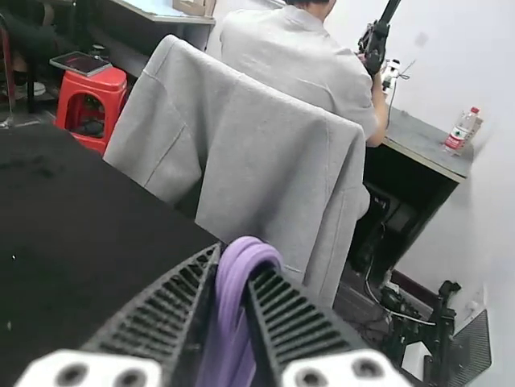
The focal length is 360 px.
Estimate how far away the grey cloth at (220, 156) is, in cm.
81.7
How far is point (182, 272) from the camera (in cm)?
11.2
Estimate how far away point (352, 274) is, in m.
1.929
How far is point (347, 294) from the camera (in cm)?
179.4
